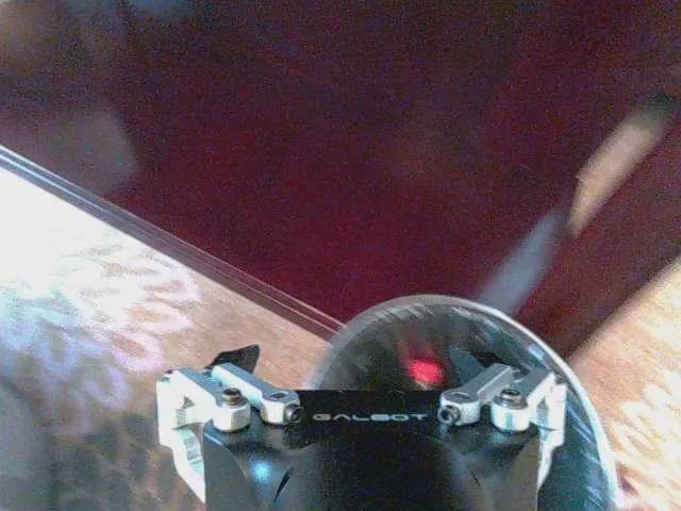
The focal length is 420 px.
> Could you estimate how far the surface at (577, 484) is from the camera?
Approximately 0.304 m.
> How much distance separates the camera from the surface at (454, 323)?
Approximately 0.349 m.
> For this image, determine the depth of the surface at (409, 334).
Approximately 0.368 m.
